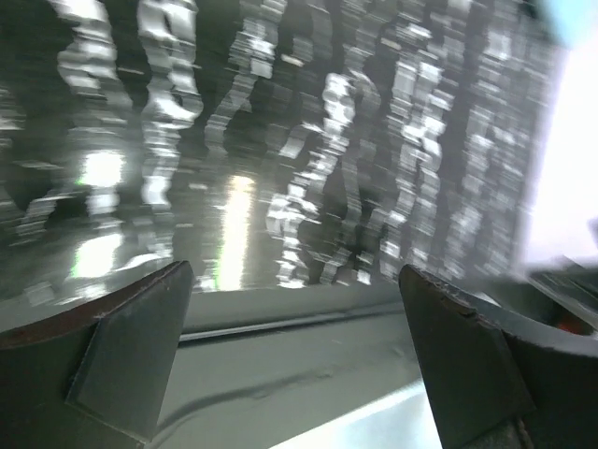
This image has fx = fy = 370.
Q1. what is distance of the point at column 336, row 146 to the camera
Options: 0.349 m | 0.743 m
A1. 0.349 m

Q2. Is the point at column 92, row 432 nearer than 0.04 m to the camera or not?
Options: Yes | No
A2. No

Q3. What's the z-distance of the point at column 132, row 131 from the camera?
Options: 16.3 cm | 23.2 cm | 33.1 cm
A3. 23.2 cm

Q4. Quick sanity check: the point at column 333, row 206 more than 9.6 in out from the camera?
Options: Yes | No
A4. Yes

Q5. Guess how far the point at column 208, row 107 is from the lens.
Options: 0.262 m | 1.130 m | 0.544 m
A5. 0.262 m

